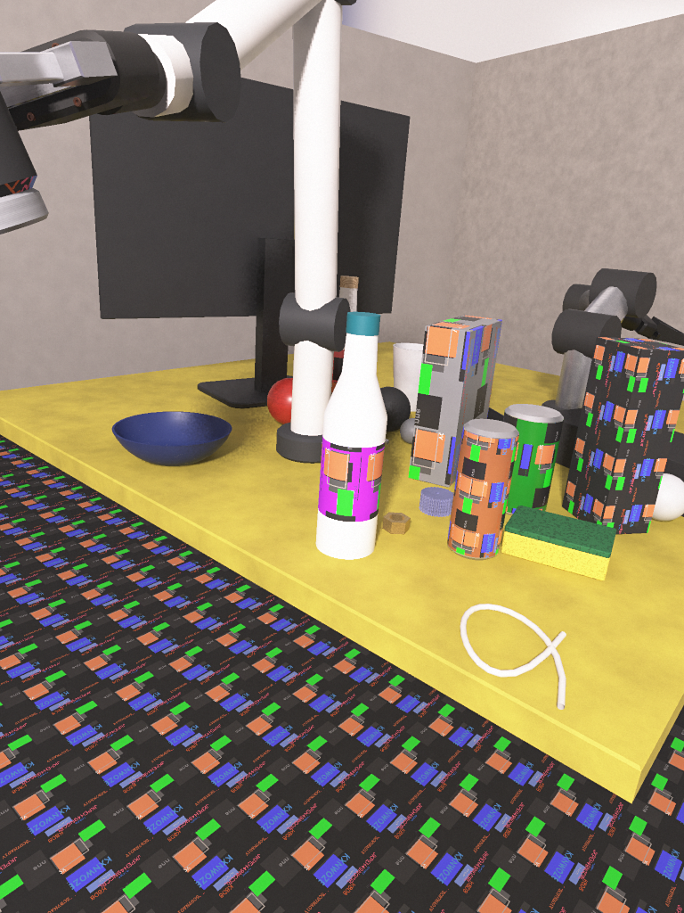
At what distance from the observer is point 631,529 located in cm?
71.2

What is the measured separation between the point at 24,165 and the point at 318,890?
1401 millimetres

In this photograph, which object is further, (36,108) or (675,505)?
(675,505)

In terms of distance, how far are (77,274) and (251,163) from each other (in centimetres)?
299.6

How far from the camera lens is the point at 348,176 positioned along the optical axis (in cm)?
116.4

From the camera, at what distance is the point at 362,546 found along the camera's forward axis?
61.2 cm

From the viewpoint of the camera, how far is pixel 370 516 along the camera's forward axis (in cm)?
60.6

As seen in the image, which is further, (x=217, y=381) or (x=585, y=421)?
(x=217, y=381)

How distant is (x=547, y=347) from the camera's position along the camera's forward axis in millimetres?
4452

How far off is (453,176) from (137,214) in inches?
175.82

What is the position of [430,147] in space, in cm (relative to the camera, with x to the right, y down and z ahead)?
(65.9, -229.4, 467.8)

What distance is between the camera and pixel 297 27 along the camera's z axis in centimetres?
67.3

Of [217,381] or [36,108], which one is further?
[217,381]

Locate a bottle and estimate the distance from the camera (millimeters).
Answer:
[353,448], 574 millimeters

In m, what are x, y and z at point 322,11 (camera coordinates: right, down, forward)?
(-0.020, -0.465, 0.658)

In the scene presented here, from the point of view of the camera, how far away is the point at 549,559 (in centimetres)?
62.4

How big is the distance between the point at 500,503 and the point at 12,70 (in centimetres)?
49.4

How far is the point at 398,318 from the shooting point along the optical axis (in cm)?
502.0
